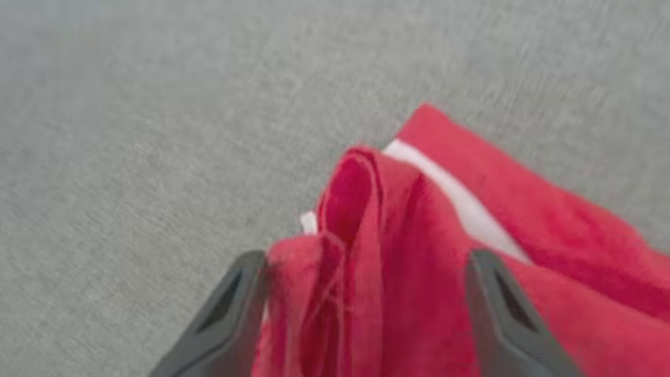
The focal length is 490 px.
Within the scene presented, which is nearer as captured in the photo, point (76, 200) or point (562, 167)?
point (562, 167)

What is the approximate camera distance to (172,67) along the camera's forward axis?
209 mm

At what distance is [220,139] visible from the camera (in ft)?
0.618

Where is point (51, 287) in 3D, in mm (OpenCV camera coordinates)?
(-111, 39, 196)

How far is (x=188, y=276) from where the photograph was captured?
0.175 metres

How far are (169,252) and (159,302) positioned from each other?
18 mm

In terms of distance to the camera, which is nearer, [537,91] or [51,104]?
[537,91]

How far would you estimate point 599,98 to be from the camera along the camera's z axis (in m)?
0.151

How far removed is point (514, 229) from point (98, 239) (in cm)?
15.3

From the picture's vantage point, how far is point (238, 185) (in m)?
0.179

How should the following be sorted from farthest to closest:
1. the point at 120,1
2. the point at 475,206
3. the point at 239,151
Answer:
the point at 120,1
the point at 239,151
the point at 475,206

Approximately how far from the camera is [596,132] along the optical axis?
148 mm

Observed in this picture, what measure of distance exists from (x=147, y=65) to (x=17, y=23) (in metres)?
0.100

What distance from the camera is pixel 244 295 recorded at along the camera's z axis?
9.3 centimetres

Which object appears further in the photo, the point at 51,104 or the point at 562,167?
the point at 51,104

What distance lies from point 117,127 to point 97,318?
7.7 cm

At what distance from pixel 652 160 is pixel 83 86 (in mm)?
224

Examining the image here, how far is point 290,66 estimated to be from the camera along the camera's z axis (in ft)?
0.622

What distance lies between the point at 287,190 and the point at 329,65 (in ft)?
0.167

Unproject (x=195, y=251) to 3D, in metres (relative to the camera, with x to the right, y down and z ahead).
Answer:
(-0.050, 0.022, 0.177)

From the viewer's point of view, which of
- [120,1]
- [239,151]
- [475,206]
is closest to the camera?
[475,206]

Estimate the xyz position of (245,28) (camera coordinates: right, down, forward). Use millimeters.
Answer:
(-37, -67, 204)

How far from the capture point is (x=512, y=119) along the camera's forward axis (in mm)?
157
